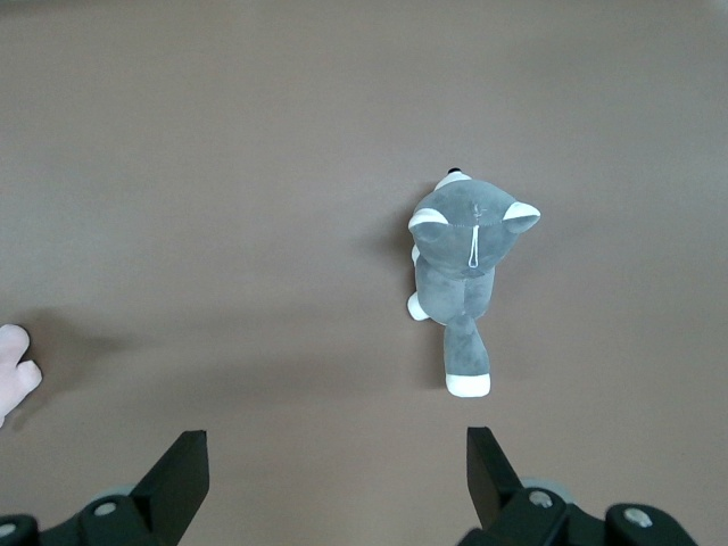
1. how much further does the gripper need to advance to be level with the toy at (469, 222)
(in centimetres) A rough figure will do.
31
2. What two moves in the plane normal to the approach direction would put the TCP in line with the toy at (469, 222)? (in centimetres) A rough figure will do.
12 to the right and 8 up
